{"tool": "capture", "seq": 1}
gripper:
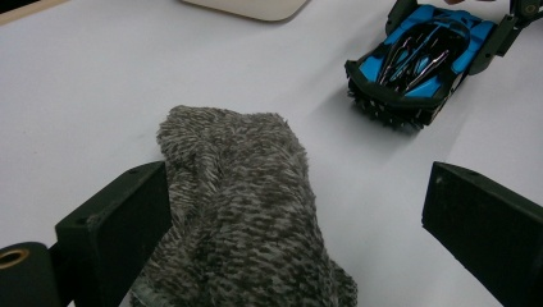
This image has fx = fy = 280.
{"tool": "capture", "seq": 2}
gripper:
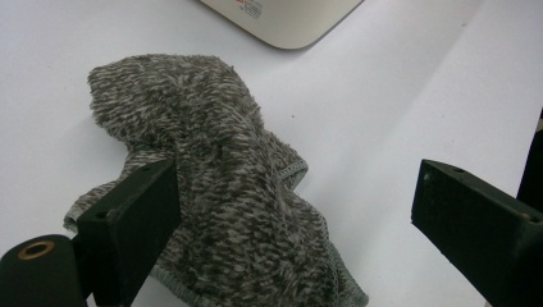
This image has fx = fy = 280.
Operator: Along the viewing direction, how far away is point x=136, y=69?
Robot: 15.2 cm.
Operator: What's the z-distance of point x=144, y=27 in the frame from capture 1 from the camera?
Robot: 30.9 cm.
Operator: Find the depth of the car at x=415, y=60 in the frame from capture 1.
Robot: 19.8 cm.
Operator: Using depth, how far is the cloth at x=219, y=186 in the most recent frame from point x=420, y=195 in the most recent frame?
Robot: 6.9 cm.
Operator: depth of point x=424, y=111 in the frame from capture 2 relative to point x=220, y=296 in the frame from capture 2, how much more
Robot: 13.8 cm.
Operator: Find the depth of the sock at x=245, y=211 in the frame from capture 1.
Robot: 10.3 cm.
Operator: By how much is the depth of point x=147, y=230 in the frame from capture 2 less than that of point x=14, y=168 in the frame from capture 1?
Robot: 11.8 cm.
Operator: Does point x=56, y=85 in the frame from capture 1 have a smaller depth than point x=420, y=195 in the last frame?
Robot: No.
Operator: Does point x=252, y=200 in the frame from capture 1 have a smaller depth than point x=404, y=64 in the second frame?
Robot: Yes.
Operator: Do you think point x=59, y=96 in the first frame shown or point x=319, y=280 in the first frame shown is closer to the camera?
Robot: Point x=319, y=280 in the first frame shown.
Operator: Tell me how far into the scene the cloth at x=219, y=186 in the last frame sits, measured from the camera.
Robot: 10.2 cm.
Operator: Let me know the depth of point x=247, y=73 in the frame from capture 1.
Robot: 25.7 cm.
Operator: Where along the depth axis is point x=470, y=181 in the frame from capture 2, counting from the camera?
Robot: 7.6 cm.
